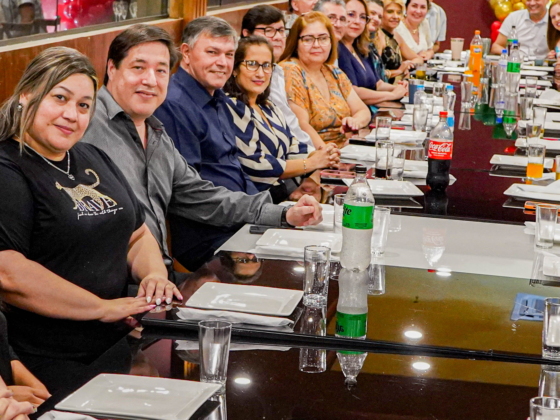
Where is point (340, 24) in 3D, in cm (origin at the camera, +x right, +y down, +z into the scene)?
(36, -109, 743)

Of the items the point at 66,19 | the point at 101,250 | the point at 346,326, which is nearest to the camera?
the point at 346,326

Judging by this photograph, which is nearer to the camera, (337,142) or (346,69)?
(337,142)

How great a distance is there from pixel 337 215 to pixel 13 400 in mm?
1727

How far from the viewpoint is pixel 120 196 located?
3152 mm

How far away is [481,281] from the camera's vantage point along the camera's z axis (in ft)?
9.93

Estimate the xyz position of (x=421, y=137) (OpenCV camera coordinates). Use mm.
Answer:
(601, -307, 5366)

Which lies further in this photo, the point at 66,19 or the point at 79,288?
the point at 66,19

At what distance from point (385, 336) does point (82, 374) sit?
2.07ft

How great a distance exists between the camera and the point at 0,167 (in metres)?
2.89

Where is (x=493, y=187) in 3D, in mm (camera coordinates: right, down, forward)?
(739, -79, 4394)

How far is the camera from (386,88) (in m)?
7.93

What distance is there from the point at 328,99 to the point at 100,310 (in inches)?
127

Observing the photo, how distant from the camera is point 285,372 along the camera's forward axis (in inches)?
89.5

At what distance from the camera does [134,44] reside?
3546 millimetres

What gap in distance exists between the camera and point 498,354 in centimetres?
244

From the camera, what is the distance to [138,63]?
354 centimetres

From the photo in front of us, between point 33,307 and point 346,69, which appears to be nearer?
point 33,307

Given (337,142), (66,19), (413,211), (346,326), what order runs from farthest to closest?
(66,19), (337,142), (413,211), (346,326)

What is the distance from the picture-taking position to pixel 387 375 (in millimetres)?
2279

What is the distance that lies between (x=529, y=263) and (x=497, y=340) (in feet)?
2.47

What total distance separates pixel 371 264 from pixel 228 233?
0.94 m

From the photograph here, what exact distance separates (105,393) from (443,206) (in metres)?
2.10
